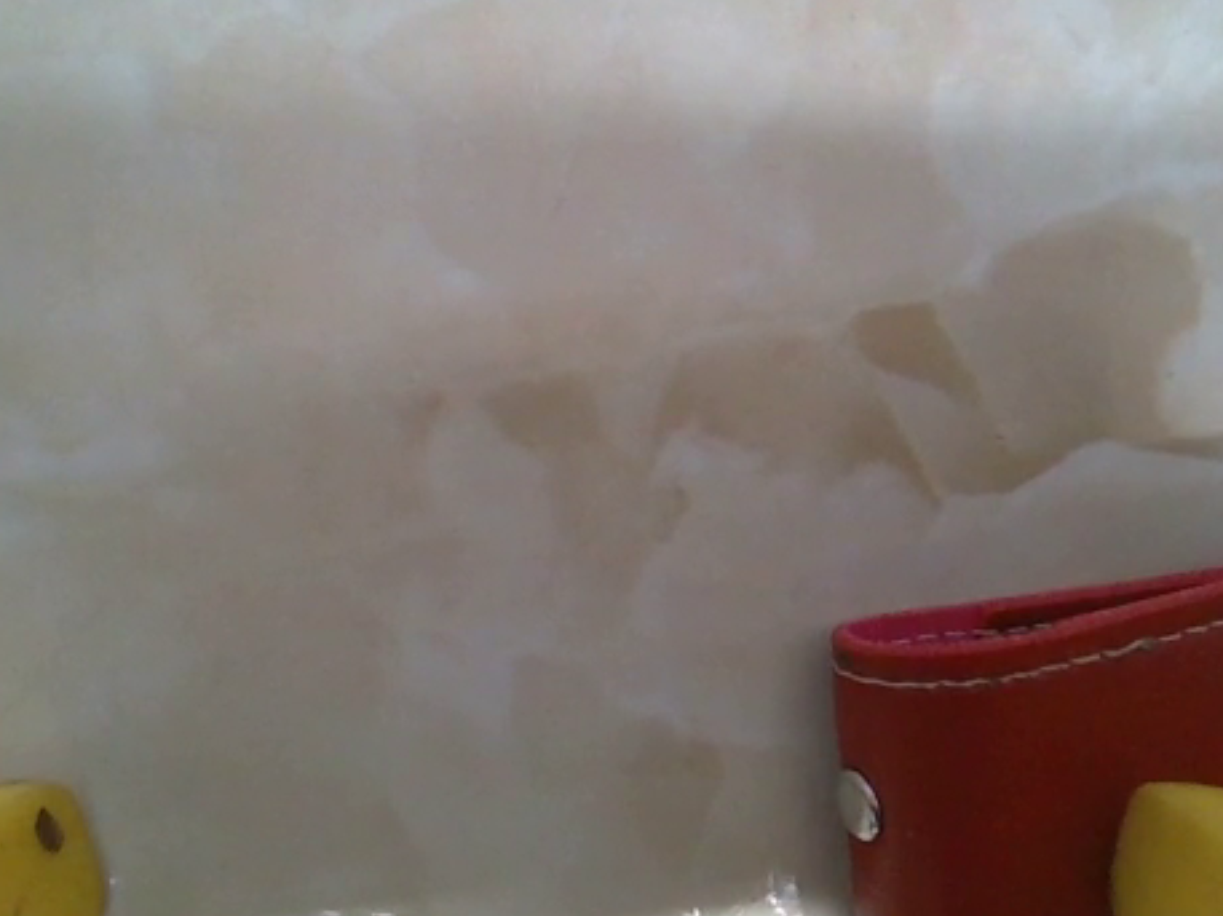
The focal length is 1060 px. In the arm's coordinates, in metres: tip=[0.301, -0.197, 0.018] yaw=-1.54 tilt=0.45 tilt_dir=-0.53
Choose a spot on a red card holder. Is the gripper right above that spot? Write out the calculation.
Red card holder: at (1004, 724)
Spot straight below the gripper: (572, 795)
Gap right in the picture ≈ 0.034 m
Gap up in the picture ≈ 0.010 m
Picture right, in the arm's axes = (cos(yaw), sin(yaw)) = (cos(-1.54), sin(-1.54)) = (0.031, -1.000)
Picture up, in the arm's axes = (-sin(yaw), cos(yaw)) = (1.000, 0.031)
Move = gap right × picture right + gap up × picture up = 0.034 × (0.031, -1.000) + 0.010 × (1.000, 0.031) = (0.011, -0.034) m
New position = tip + move = (0.301, -0.197) + (0.011, -0.034) = (0.312, -0.231) m
Distance to move = √(0.011² + (-0.034)²) = 0.036 m
Lined up (within 0.02 m)? 0.036 ≥ 0.02, so no
